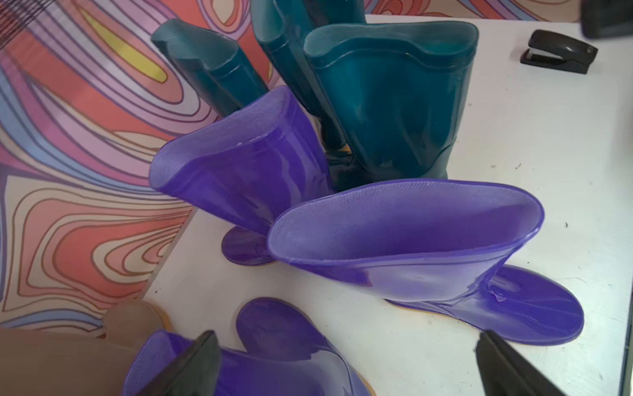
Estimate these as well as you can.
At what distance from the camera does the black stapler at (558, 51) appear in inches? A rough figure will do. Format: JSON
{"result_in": 16}
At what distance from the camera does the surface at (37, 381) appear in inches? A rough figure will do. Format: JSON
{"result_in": 12}
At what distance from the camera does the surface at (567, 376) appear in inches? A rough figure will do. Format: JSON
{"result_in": 12}
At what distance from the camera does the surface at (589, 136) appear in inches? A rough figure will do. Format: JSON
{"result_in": 15}
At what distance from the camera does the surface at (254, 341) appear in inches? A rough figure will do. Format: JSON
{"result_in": 16}
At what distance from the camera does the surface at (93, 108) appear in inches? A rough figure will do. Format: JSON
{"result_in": 19}
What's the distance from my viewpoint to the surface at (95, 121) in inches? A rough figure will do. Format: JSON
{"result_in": 19}
